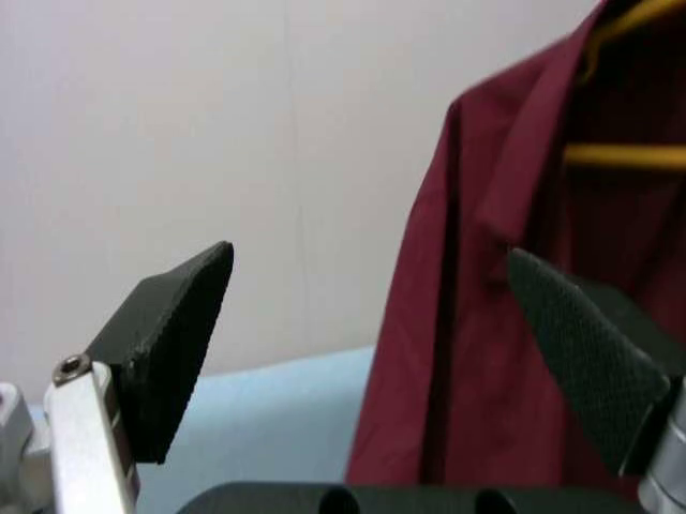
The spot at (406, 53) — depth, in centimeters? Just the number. 69.1
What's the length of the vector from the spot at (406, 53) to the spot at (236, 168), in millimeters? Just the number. 375
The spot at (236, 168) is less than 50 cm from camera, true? No
